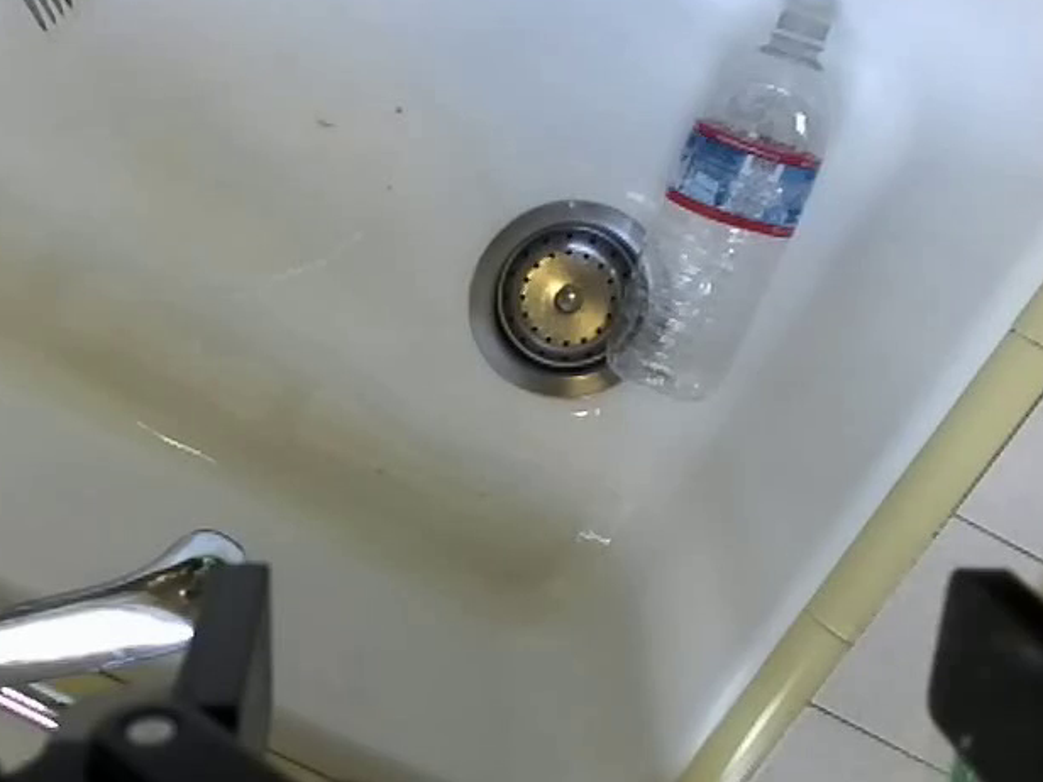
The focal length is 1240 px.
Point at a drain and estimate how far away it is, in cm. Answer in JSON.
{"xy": [561, 258], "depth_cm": 69.5}
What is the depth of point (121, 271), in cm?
72.0
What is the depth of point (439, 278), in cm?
70.7
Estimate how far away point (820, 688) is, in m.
0.586
